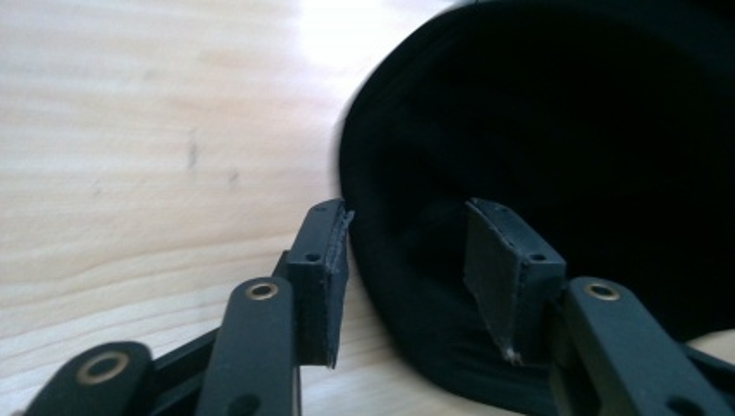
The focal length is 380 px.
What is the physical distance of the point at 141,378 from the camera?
5.3 centimetres

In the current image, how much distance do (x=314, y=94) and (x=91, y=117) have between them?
0.454 feet

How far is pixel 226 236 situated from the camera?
185mm

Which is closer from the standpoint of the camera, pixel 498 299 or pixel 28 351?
pixel 498 299

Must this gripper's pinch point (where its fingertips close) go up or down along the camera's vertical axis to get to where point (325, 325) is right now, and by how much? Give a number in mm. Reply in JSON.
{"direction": "down", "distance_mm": 28}

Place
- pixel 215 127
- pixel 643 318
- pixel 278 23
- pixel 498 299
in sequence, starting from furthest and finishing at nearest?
pixel 278 23 > pixel 215 127 > pixel 498 299 > pixel 643 318

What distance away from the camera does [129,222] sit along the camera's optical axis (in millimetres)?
175

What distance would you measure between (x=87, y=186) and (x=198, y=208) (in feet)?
0.170

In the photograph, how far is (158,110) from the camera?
0.224 meters

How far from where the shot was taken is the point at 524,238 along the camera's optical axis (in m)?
0.082

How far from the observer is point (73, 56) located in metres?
0.231

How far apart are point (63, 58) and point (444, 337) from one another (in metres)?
0.273

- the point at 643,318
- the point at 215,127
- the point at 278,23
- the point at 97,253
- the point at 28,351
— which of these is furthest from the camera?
the point at 278,23

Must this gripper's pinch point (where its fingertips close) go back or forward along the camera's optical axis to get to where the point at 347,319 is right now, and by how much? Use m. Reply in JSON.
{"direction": "forward", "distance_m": 0.069}

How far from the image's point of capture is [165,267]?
0.167m

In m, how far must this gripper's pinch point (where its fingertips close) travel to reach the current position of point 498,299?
0.042

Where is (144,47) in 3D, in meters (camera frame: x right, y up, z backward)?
(-0.152, 0.110, -0.255)

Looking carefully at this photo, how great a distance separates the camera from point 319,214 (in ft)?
0.319

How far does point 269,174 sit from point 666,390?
0.200 m

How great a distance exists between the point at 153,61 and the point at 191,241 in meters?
0.147

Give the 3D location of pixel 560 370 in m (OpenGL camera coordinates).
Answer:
(0.036, -0.030, -0.069)

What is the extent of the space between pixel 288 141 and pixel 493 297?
0.183m

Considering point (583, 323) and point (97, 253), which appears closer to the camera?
point (583, 323)

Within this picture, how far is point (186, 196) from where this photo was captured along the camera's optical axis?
19.2cm

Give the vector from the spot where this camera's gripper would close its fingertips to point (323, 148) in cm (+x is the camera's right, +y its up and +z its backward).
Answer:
(-3.4, 3.4, -13.7)

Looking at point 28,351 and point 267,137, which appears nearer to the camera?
point 28,351

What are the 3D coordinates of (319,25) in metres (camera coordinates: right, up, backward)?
(-0.044, 0.169, -0.345)
